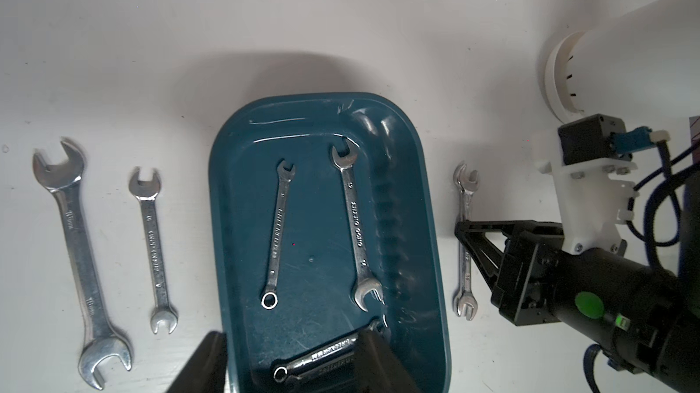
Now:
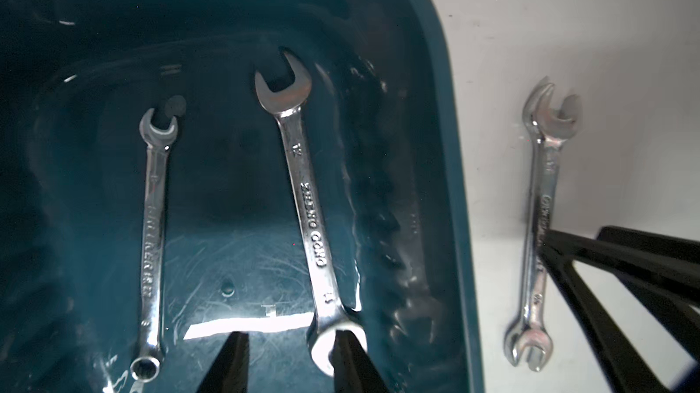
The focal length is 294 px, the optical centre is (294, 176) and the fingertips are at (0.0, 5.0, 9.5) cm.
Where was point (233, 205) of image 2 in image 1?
[317, 212]
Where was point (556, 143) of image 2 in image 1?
[470, 193]
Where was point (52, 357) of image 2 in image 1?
[230, 287]
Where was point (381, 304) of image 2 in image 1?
[390, 271]
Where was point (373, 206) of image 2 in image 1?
[386, 214]
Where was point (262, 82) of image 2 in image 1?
[335, 152]
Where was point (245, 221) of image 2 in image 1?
[322, 221]
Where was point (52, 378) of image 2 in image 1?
[231, 298]
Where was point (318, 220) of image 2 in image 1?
[359, 222]
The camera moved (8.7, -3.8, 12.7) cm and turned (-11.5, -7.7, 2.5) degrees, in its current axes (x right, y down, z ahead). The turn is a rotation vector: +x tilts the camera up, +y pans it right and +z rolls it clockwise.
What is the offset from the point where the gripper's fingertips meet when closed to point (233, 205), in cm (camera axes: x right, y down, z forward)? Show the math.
Same point in image 1: (317, 212)
Lens distortion: small
Without the rotation = (317, 212) rotated by (11.5, 7.7, -2.5) degrees = (358, 151)
Disparity in x = 358 - 233 = 125 px
Pixels from centre = 358 - 294 = 64 px
Depth = (focal length × move right - pixels from centre × move ahead) / disparity = (294 × 8.7 - 64 × 12.7) / 125 = (2557.8 - 812.8) / 125 = 1745 / 125 = 14.0 cm
Right of the camera = (x - centre x) × depth / focal length = (233 - 294) × 14.0 / 294 = -2.9 cm
Down from the camera = (y - centre y) × depth / focal length = (205 - 176) × 14.0 / 294 = 1.4 cm
Offset = (right, down, depth) - fingertips = (-2.9, 1.4, 14.0) - (0.0, 5.0, 9.5) = (-2.9, -3.6, 4.5) cm
If I closed now, would that point be between the fingertips? no
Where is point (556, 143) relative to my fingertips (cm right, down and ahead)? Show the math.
Same point in image 1: (470, 193)
Lens distortion: small, but non-square pixels can throw off triangulation
Estimated depth ≈ 15.9 cm
Right of the camera = (x - centre x) × depth / focal length = (556 - 294) × 15.9 / 294 = 14.2 cm
Down from the camera = (y - centre y) × depth / focal length = (143 - 176) × 15.9 / 294 = -1.8 cm
Offset = (right, down, depth) - fingertips = (14.2, -1.8, 15.9) - (0.0, 5.0, 9.5) = (14.2, -6.8, 6.4) cm
If I closed now, would that point be between the fingertips? no
